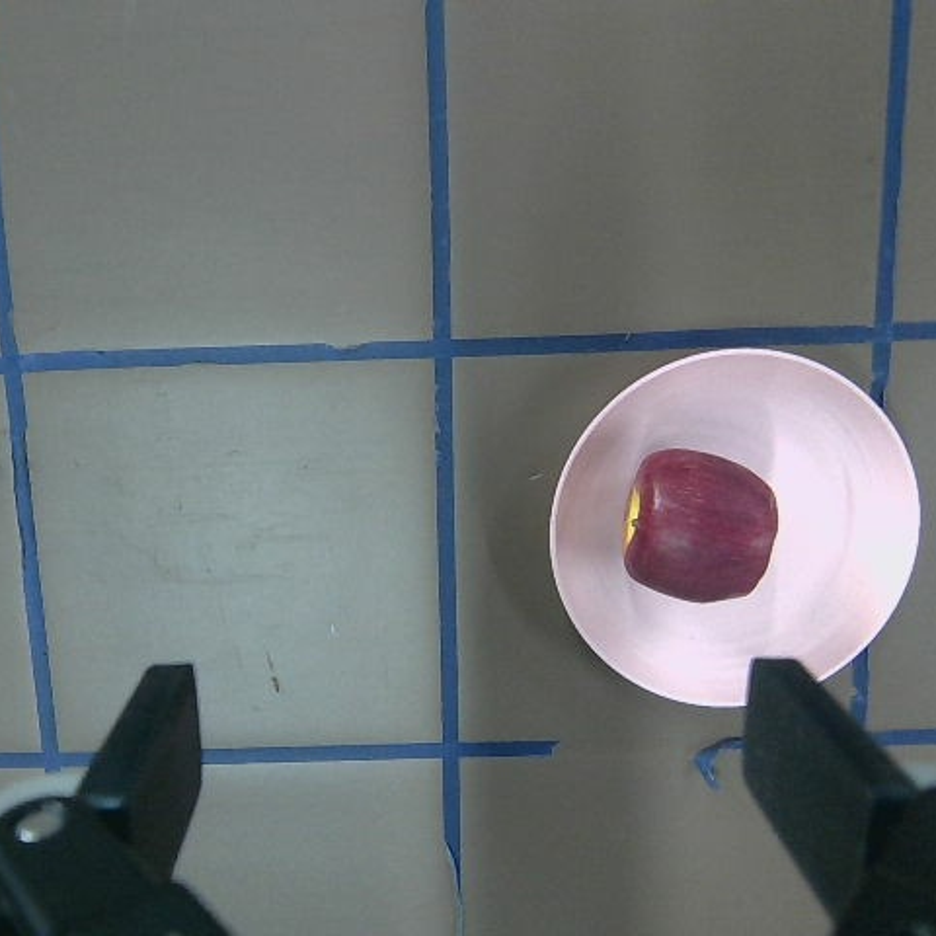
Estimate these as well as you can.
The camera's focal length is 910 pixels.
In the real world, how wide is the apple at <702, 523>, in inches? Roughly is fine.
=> Roughly 3in.
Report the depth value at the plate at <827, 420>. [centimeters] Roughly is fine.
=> The camera is 49cm from the plate at <827, 420>.
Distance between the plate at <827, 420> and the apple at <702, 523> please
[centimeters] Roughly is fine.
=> That's roughly 11cm.
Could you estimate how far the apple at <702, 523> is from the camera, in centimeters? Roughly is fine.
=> Maybe 44cm.
